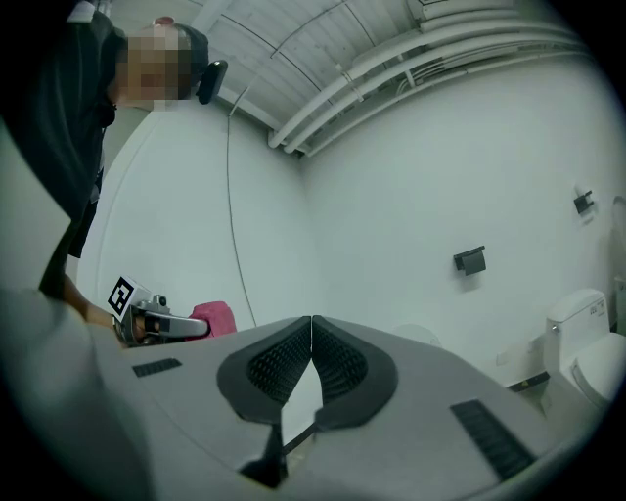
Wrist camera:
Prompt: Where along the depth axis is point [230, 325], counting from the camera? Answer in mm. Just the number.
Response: 211

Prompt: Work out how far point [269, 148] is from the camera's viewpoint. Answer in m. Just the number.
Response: 1.451

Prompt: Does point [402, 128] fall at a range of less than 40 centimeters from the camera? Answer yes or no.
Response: no

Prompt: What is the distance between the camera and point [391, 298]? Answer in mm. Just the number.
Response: 938

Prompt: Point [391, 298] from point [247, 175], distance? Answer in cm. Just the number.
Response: 148.1

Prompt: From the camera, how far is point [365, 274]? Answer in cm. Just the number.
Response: 110.5

